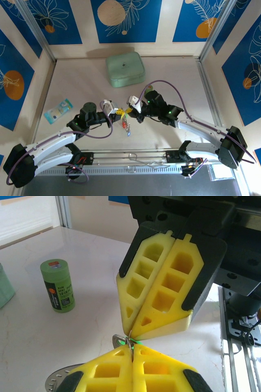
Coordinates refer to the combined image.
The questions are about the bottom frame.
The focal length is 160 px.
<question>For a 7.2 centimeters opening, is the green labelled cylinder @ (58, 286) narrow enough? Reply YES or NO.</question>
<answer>YES</answer>
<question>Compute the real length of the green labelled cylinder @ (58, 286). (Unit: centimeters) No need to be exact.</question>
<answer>12 centimeters</answer>
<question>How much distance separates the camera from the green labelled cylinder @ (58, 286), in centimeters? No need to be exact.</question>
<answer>31 centimeters</answer>
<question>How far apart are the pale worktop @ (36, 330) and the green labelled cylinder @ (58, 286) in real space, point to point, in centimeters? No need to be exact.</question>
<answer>10 centimeters</answer>
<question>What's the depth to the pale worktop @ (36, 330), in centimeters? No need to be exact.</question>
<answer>31 centimeters</answer>
